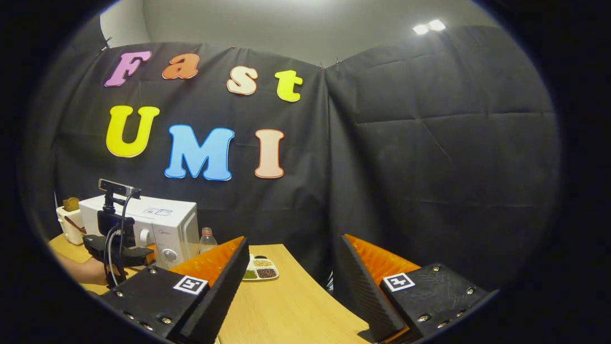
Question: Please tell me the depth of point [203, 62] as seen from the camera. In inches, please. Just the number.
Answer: 29.1

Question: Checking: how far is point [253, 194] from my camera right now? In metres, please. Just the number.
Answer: 0.906

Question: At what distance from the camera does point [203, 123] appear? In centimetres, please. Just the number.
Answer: 78.0

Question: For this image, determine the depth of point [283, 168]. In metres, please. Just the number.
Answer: 0.974

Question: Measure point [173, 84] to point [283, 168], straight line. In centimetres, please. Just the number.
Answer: 84.5

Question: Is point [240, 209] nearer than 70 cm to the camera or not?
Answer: nope

